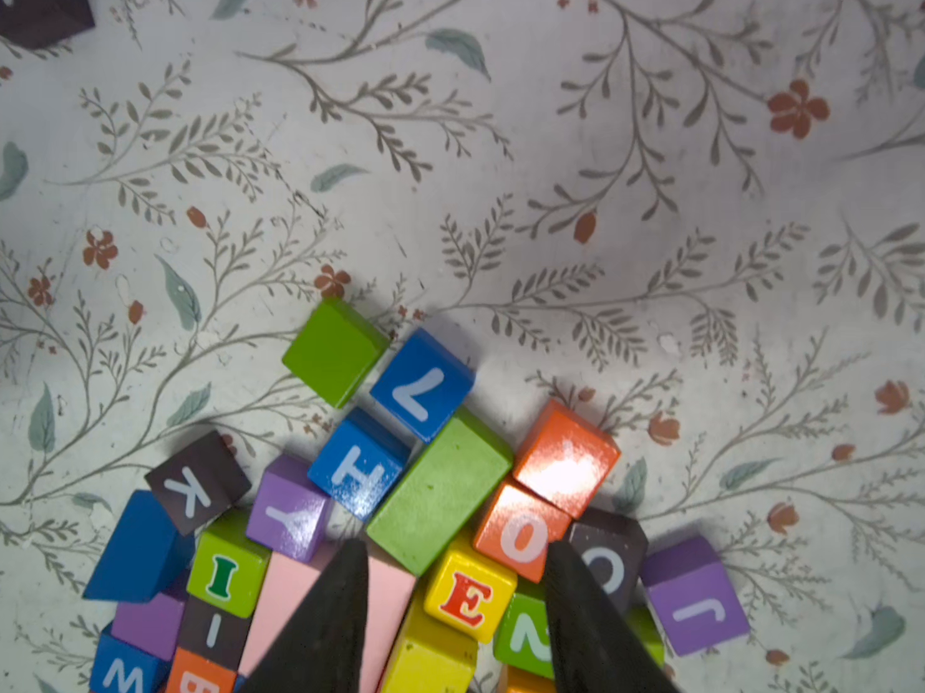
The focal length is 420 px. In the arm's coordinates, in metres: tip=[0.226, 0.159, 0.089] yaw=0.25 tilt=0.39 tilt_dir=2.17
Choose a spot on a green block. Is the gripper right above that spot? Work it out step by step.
Green block: at (334, 353)
Where the gripper would land: (482, 456)
Gap right in the picture ≈ -0.057 m
Gap up in the picture ≈ 0.036 m
Picture right, in the arm's axes = (cos(yaw), sin(yaw)) = (cos(0.25), sin(0.25)) = (0.969, 0.247)
Picture up, in the arm's axes = (-sin(yaw), cos(yaw)) = (-0.247, 0.969)
Move = gap right × picture right + gap up × picture up = -0.057 × (0.969, 0.247) + 0.036 × (-0.247, 0.969) = (-0.064, 0.021) m
New position = tip + move = (0.226, 0.159) + (-0.064, 0.021) = (0.162, 0.180) m
Distance to move = √((-0.064)² + 0.021²) = 0.067 m
Lined up (within 0.02 m)? 0.067 ≥ 0.02, so no
